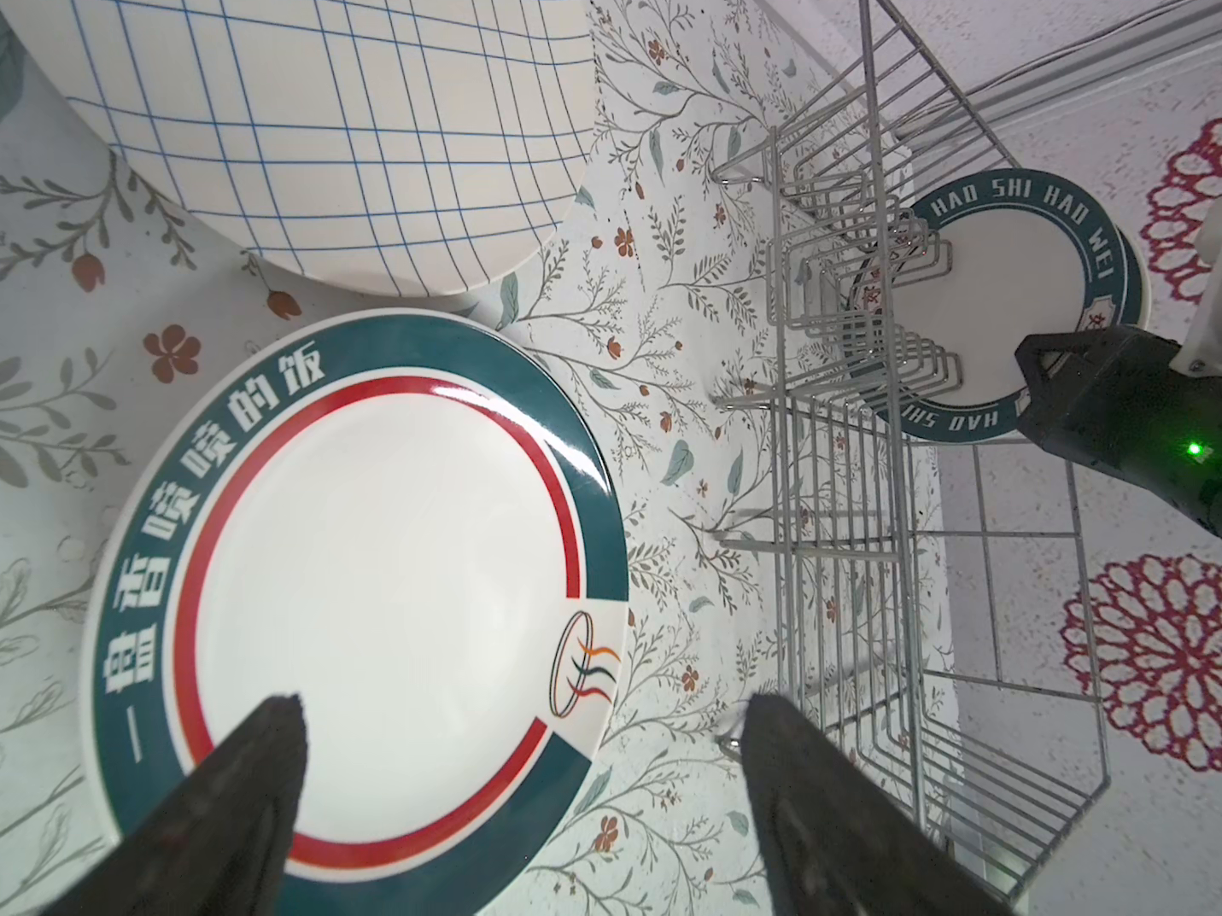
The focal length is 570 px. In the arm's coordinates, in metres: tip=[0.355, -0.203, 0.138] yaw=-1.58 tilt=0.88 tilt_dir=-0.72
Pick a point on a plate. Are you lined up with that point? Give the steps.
Plate: pixel (365, 551)
Going straight down, the gripper lands at: (300, 608)
Offset right in the picture ≈ 0.022 m
Offset up in the picture ≈ 0.017 m
Picture right, in the arm's axes = (cos(yaw), sin(yaw)) = (cos(-1.58), sin(-1.58)) = (-0.009, -1.000)
Picture up, in the arm's axes = (-sin(yaw), cos(yaw)) = (1.000, -0.009)
Move = offset right × picture right + offset up × picture up = 0.022 × (-0.009, -1.000) + 0.017 × (1.000, -0.009) = (0.017, -0.022) m
Goal = tip + move = (0.355, -0.203) + (0.017, -0.022) = (0.372, -0.225) m
Length of the move = √(0.017² + (-0.022)²) = 0.028 m
Lined up (within 0.02 m)? 0.028 ≥ 0.02, so no
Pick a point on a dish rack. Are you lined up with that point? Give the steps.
Dish rack: pixel (838, 636)
Going straight down, the gripper lands at: (300, 608)
Offset right in the picture ≈ 0.387 m
Offset up in the picture ≈ -0.060 m
Picture right, in the arm's axes = (cos(yaw), sin(yaw)) = (cos(-1.58), sin(-1.58)) = (-0.009, -1.000)
Picture up, in the arm's axes = (-sin(yaw), cos(yaw)) = (1.000, -0.009)
Move = offset right × picture right + offset up × picture up = 0.387 × (-0.009, -1.000) + (-0.060) × (1.000, -0.009) = (-0.063, -0.386) m
Goal = tip + move = (0.355, -0.203) + (-0.063, -0.386) = (0.292, -0.589) m
Length of the move = √((-0.063)² + (-0.386)²) = 0.391 m
Lined up (within 0.02 m)? 0.391 ≥ 0.02, so no
